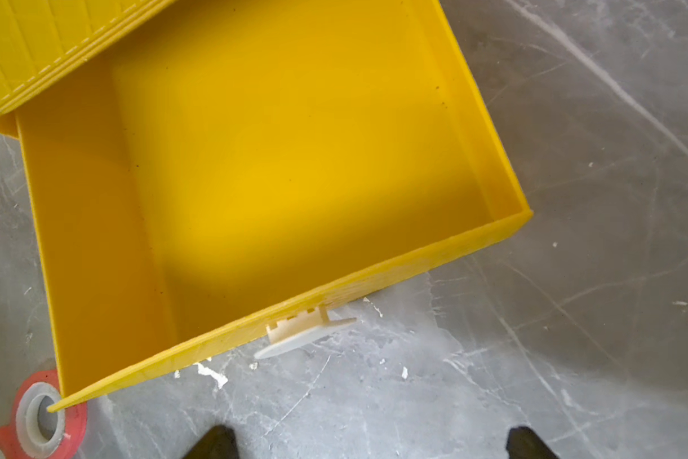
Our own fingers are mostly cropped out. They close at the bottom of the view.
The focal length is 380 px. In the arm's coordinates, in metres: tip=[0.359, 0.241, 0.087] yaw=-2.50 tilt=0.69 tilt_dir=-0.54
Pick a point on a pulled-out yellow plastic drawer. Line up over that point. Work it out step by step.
Pulled-out yellow plastic drawer: at (267, 158)
Spot straight below the gripper: (416, 382)
Error right in the picture ~ -0.075 m
Error up in the picture ~ 0.101 m
Picture right, in the arm's axes = (cos(yaw), sin(yaw)) = (cos(-2.50), sin(-2.50)) = (-0.801, -0.598)
Picture up, in the arm's axes = (-sin(yaw), cos(yaw)) = (0.598, -0.801)
Move = error right * picture right + error up * picture up = -0.075 * (-0.801, -0.598) + 0.101 * (0.598, -0.801) = (0.120, -0.036) m
Goal = tip + move = (0.359, 0.241) + (0.120, -0.036) = (0.479, 0.205) m
Length of the move = sqrt(0.120**2 + (-0.036)**2) = 0.125 m
Lined up to begin with (within 0.02 m)? 0.125 >= 0.02, so no
